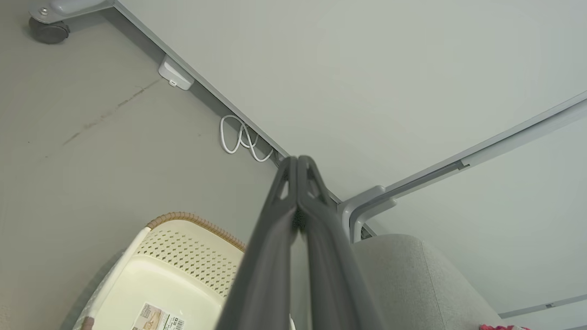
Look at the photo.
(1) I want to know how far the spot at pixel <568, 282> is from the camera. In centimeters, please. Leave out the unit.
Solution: 108.0
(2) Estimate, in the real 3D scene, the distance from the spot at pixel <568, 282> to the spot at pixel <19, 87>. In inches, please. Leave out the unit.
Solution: 76.1
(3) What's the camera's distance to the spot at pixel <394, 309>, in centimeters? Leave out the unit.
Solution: 54.9
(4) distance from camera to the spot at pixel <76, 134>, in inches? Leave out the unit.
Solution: 19.8
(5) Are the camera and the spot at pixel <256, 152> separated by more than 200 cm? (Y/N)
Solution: N
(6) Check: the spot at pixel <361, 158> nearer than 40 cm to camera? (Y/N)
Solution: N
